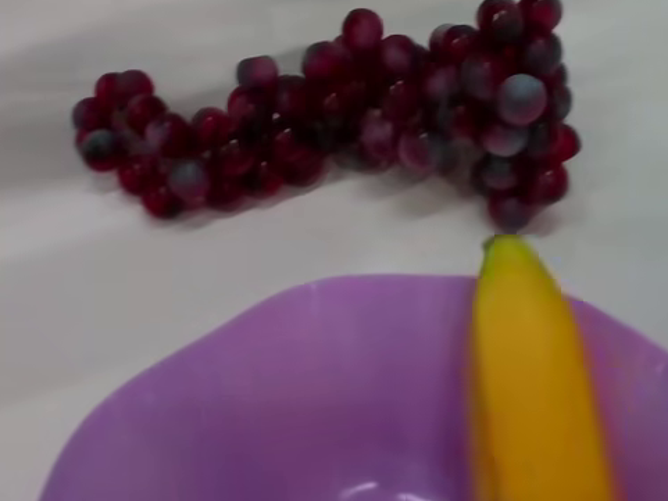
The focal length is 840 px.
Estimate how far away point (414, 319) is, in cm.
27.4
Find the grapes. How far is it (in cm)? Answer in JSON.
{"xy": [335, 120], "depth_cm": 37.2}
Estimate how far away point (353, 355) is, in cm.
27.3
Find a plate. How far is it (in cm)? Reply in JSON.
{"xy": [265, 392], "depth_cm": 26.6}
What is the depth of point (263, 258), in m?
0.350
